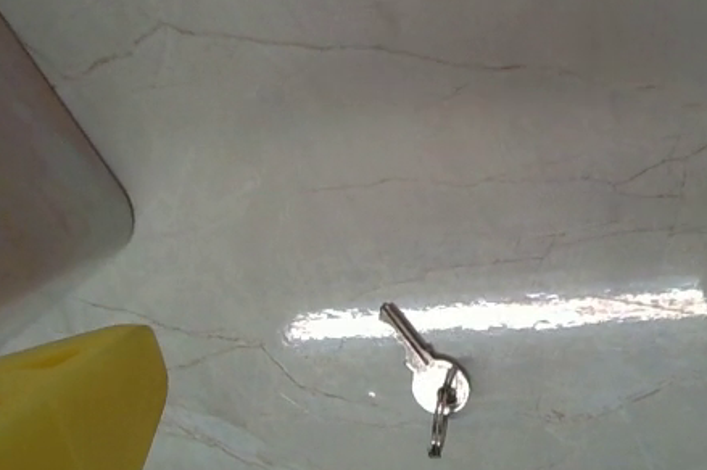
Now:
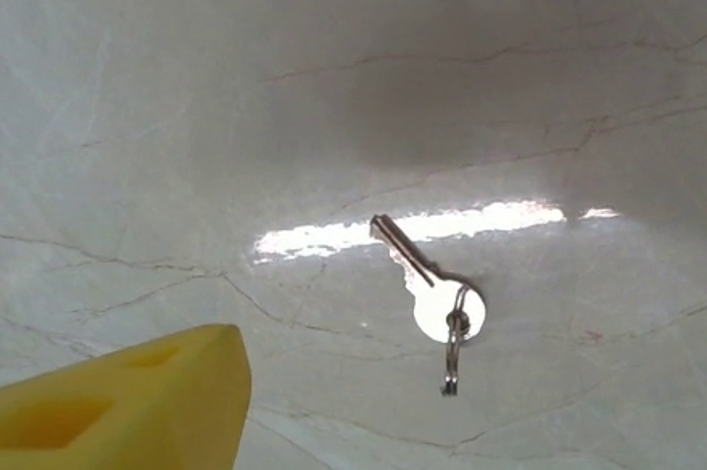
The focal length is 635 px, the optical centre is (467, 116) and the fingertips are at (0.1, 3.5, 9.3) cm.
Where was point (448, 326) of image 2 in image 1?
[437, 399]
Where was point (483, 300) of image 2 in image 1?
[468, 378]
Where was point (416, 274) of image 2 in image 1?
[414, 353]
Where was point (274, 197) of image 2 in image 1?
[307, 283]
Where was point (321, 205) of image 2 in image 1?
[343, 292]
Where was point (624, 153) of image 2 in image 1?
[578, 263]
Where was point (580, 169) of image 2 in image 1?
[544, 274]
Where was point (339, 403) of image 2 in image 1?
[347, 464]
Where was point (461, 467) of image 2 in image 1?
out of view
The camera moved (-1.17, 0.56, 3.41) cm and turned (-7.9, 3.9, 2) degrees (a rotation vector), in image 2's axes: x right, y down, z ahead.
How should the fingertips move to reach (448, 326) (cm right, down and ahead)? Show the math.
Match in image 1: (437, 399)
Lens distortion: small
Corrected for the turn = (437, 399) rotated by (7.9, -3.9, -2) degrees = (404, 302)
Shift in x = 404 − 448 = -44 px
Pixels from centre = 404 − 467 = -63 px
Depth = (focal length × move right − pixels from centre × move ahead) ÷ shift = (635 × (-1.17) − (-63) × 3.41) ÷ (-44) = (-742.95 − (-214.83)) ÷ (-44) = -528.12 ÷ (-44) = 12.0 cm
Right of the camera = (x − centre x) × depth ÷ focal length = (448 − 467) × 12.0 ÷ 635 = -0.4 cm
Down from the camera = (y − centre y) × depth ÷ focal length = (326 − 116) × 12.0 ÷ 635 = 4.0 cm
From the fingertips = (right, down, depth) − fingertips = (-0.4, 4.0, 12.0) − (0.1, 3.5, 9.3) = (-0.5, 0.5, 2.7) cm
Would the fingertips close on that exact spot? no
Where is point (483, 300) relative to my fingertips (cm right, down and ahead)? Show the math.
Match in image 1: (468, 378)
Lens distortion: small
Corrected for the turn = (468, 378) rotated by (7.9, -3.9, -2) degrees = (433, 281)
Shift in x = 433 − 483 = -50 px
Pixels from centre = 433 − 467 = -34 px
Depth = (focal length × move right − pixels from centre × move ahead) ÷ shift = (635 × (-1.17) − (-34) × 3.41) ÷ (-50) = (-742.95 − (-115.94)) ÷ (-50) = -627.01 ÷ (-50) = 12.5 cm
Right of the camera = (x − centre x) × depth ÷ focal length = (483 − 467) × 12.5 ÷ 635 = 0.3 cm
Down from the camera = (y − centre y) × depth ÷ focal length = (300 − 116) × 12.5 ÷ 635 = 3.6 cm
From the fingertips = (right, down, depth) − fingertips = (0.3, 3.6, 12.5) − (0.1, 3.5, 9.3) = (0.2, 0.1, 3.2) cm
Would the fingertips close on that exact spot? no
